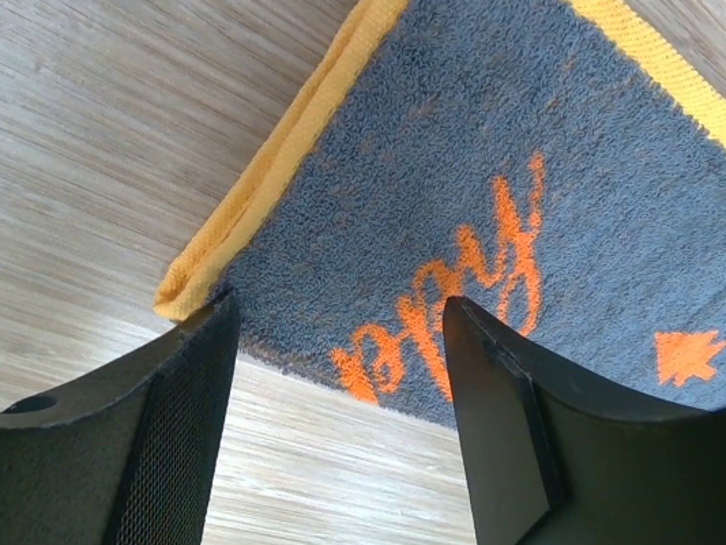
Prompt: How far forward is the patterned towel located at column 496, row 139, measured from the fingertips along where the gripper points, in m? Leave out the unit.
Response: 0.025

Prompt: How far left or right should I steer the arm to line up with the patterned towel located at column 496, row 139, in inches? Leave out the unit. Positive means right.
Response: 1.5

